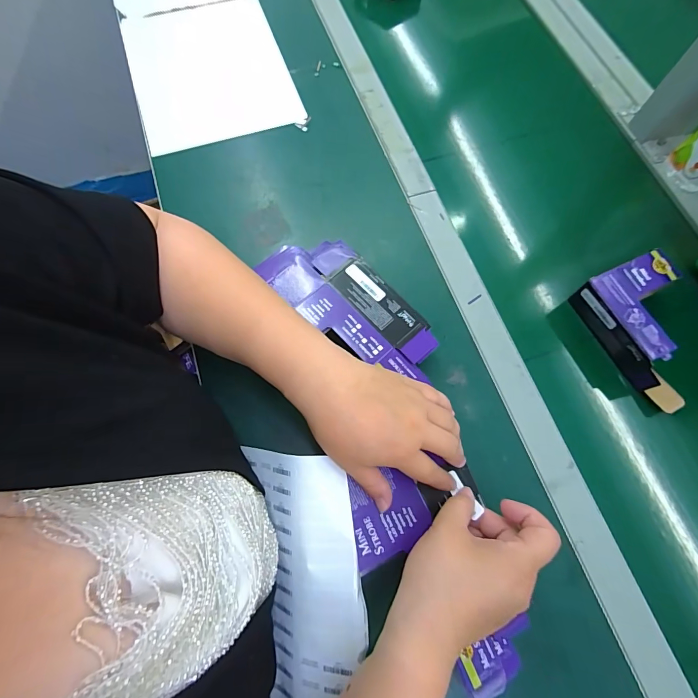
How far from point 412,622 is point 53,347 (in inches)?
10.52

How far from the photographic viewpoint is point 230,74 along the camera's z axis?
2.222ft

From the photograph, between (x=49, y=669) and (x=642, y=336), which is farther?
(x=642, y=336)

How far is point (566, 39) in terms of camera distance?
0.605 m

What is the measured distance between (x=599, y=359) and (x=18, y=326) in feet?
1.702

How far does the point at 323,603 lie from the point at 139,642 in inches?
5.50

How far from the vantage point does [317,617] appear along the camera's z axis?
0.284m

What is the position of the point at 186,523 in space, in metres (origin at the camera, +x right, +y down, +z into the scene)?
(-0.095, 0.102, 0.218)

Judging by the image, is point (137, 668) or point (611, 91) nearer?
point (137, 668)

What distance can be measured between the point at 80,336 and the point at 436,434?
24.7cm

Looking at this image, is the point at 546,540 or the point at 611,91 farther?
the point at 611,91

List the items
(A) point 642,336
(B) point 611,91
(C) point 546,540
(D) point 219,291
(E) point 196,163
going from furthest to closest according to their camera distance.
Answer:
1. (B) point 611,91
2. (E) point 196,163
3. (A) point 642,336
4. (D) point 219,291
5. (C) point 546,540

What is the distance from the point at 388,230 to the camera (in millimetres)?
470

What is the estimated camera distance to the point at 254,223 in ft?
1.535

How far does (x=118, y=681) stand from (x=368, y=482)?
18.5 centimetres

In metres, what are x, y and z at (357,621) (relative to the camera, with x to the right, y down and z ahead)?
(0.007, 0.205, 0.277)

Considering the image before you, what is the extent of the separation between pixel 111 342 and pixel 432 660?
0.914ft

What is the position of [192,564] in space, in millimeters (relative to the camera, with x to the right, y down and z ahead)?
(-91, 125, 215)

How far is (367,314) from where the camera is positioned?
39.2cm

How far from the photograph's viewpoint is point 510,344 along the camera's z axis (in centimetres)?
42.0

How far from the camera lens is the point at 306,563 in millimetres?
291

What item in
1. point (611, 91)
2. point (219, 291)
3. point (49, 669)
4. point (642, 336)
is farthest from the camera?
point (611, 91)

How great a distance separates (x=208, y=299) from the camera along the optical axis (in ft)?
0.974
